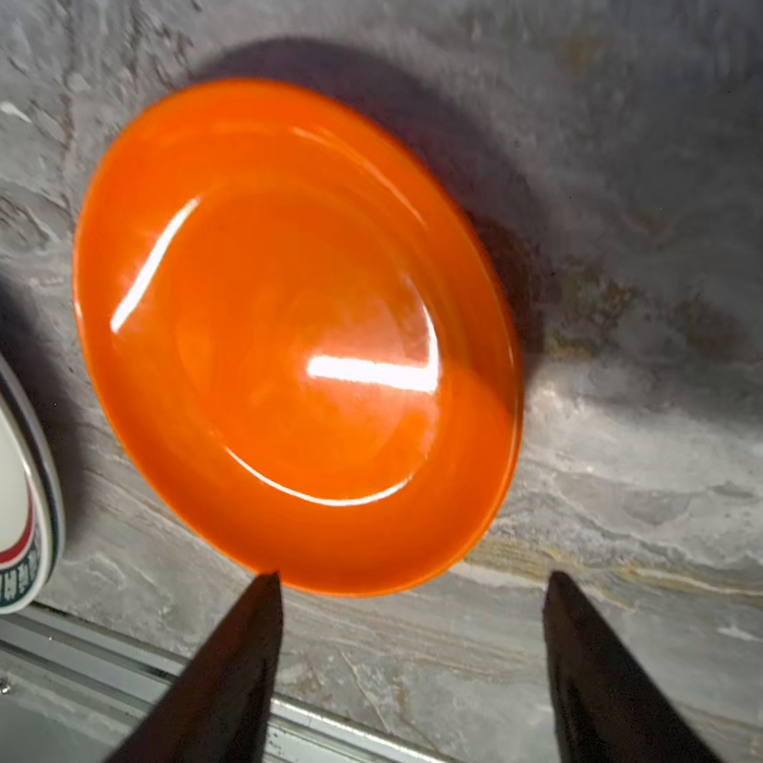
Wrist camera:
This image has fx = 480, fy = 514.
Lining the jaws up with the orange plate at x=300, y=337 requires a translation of 3 centimetres to the left and 2 centimetres up.
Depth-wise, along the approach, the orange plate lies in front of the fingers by 7 centimetres.
